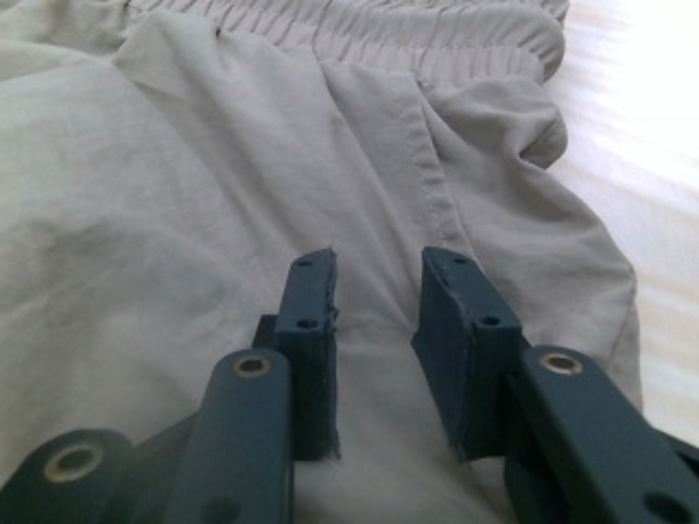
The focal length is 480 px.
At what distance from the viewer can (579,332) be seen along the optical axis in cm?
9.4

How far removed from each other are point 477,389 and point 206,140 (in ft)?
0.377

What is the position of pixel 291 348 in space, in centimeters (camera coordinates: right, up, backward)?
(-0.9, -1.3, -7.4)

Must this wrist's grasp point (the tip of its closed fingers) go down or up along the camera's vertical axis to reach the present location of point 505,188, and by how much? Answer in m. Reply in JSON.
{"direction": "up", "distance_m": 0.026}

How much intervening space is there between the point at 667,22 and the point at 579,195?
97 millimetres

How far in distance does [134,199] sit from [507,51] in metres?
0.129

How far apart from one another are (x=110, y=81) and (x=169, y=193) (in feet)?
0.196

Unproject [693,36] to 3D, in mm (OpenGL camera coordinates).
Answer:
(120, 79, -168)

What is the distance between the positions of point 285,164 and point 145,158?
45mm

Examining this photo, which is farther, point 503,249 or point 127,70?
point 127,70

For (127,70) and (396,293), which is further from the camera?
(127,70)

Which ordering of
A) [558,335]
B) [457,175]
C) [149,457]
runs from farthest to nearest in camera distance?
[457,175] → [558,335] → [149,457]

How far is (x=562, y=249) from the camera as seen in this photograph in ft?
0.348

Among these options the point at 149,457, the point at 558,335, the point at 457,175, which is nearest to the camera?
the point at 149,457

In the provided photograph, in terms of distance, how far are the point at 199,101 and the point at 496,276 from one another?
0.365ft

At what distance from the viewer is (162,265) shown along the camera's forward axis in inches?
4.47

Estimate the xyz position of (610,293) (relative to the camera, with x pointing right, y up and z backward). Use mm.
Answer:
(54, -7, -99)

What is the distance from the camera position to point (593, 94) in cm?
15.6

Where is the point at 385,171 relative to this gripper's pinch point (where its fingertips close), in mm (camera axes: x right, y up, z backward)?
(4, 32, -23)

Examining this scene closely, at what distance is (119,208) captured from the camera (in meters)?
0.123

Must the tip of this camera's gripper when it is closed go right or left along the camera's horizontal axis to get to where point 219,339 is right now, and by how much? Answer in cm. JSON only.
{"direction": "left", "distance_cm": 3.5}

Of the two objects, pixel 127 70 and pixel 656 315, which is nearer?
pixel 656 315

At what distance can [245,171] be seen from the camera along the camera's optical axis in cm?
14.0

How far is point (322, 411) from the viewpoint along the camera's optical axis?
7.7 centimetres

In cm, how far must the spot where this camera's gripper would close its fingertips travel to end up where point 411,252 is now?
1.3

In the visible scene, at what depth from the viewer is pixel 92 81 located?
6.32 inches

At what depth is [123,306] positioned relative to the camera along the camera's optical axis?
4.13 inches
